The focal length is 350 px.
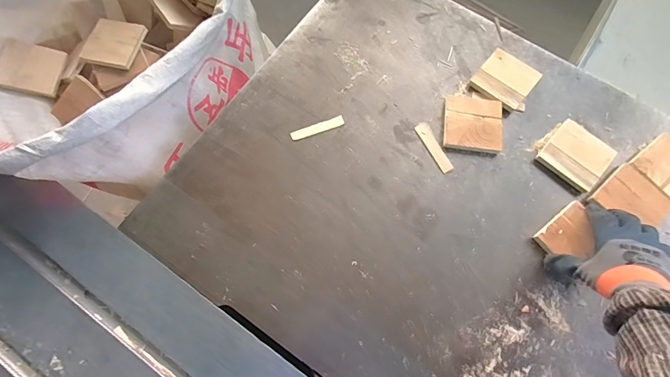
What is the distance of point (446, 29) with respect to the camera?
2.077ft

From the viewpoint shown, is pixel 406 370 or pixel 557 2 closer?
pixel 406 370

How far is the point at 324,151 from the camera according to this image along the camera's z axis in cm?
55.3

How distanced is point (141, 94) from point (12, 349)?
0.393m

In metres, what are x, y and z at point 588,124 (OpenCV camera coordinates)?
(0.420, -0.105, 0.576)

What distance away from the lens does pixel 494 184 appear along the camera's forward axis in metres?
0.540

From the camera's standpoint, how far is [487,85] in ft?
1.916

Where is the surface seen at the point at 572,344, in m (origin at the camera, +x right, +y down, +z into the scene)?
(0.324, 0.212, 0.474)

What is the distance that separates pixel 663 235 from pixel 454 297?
0.339 m

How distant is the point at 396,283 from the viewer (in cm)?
49.6

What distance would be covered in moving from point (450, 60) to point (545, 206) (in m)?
0.291

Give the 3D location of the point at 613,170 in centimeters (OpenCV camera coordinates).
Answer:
(44.1, -2.8, 55.0)

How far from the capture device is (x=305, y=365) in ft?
1.519

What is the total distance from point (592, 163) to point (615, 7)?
357 mm

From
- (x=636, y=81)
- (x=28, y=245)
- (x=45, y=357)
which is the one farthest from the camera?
(x=636, y=81)

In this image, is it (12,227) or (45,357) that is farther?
(12,227)

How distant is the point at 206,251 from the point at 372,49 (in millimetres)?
440

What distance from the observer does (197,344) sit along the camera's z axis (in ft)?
1.609

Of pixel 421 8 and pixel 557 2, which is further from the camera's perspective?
pixel 557 2

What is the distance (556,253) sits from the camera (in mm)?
491

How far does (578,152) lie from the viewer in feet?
1.764

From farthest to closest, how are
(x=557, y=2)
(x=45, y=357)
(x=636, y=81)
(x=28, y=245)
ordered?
1. (x=557, y=2)
2. (x=636, y=81)
3. (x=28, y=245)
4. (x=45, y=357)

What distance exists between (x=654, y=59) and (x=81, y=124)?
0.942m
